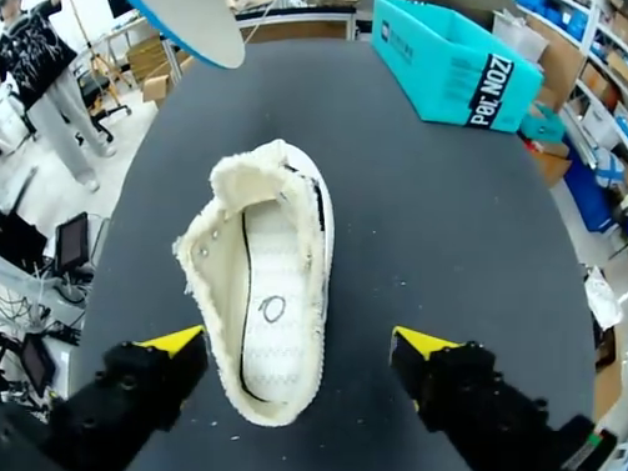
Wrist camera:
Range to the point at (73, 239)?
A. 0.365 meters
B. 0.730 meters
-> B.
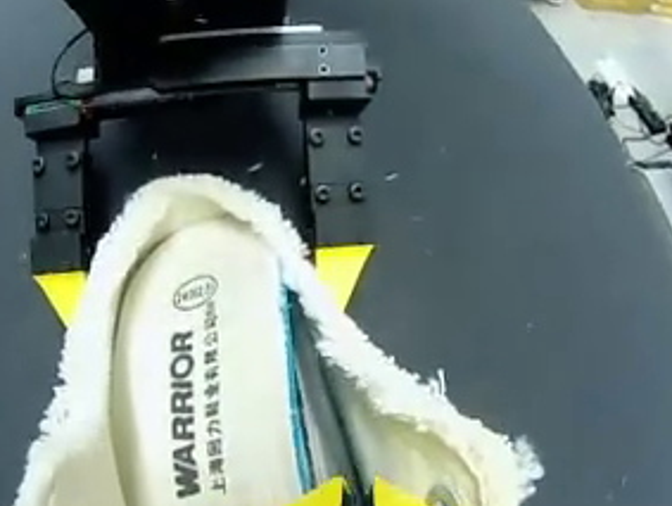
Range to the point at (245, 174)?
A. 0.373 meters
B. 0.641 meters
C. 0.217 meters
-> C.
